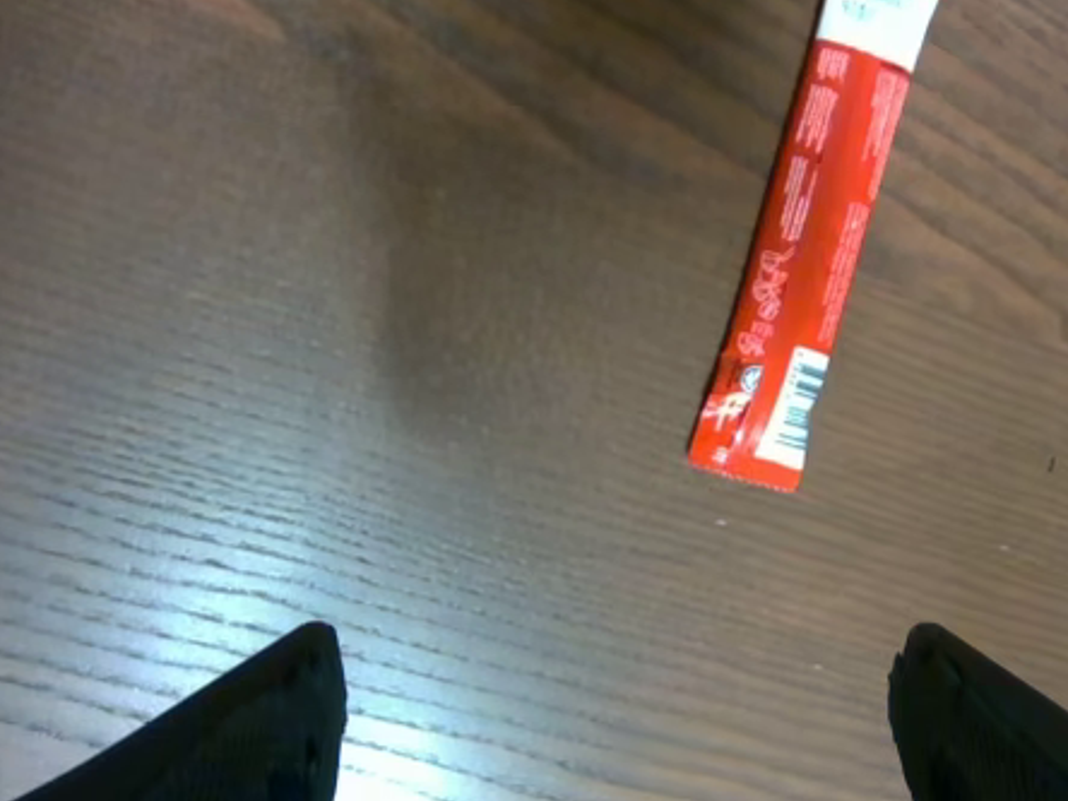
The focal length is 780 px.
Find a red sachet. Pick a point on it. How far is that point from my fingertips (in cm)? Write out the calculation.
Where the fingertips would meet: pixel (609, 664), depth ≈ 9.5 cm
Red sachet: pixel (816, 222), depth ≈ 21.5 cm
Ahead = object depth − fingertip depth = 21.5 − 9.5 = 12.0 cm
Right of the fingertips ≈ 5.6 cm
Down from the fingertips ≈ -7.9 cm
Straight-line distance = √(ahead² + right² + down²) = √(12.0² + 5.6² + (-7.9)²) = 15.4 cm
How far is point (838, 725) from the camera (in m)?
0.246
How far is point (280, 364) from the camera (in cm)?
19.3
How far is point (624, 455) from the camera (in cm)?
21.8
